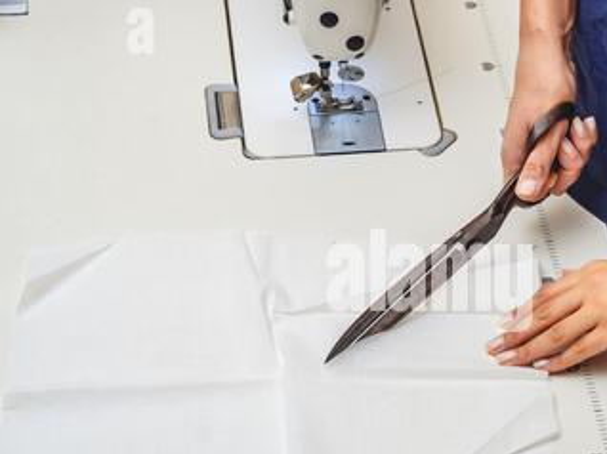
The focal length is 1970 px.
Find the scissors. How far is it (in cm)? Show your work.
Position in the image: (445, 254)
Edges: (327, 363), (575, 109)
Size in the image = √((575 - 327)² + (363 - 109)²) = 355 px
Physical size ≈ 25.5 cm
Depth = focal length × physical size / size in the image = 1970 × 25.5 / 355 = 141.5 cm
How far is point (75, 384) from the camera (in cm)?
132.4
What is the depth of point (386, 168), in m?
1.536
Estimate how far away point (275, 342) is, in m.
1.364
